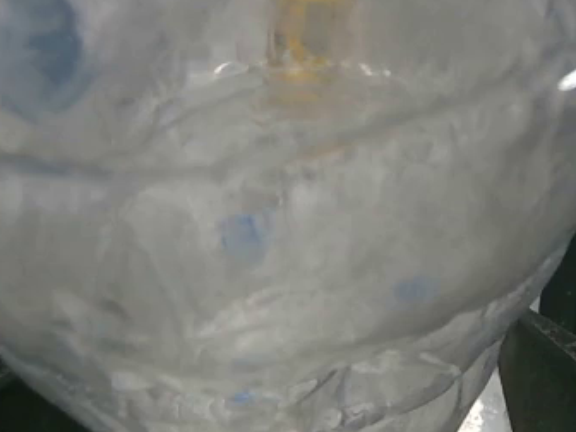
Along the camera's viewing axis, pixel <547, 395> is 4.4 in out.
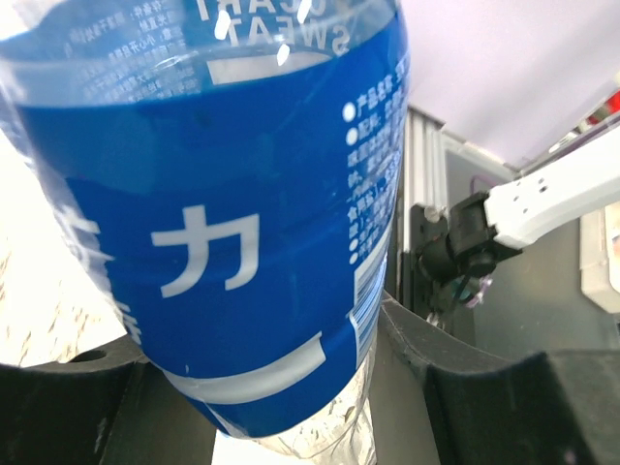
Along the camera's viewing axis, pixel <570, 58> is 22.3 in out.
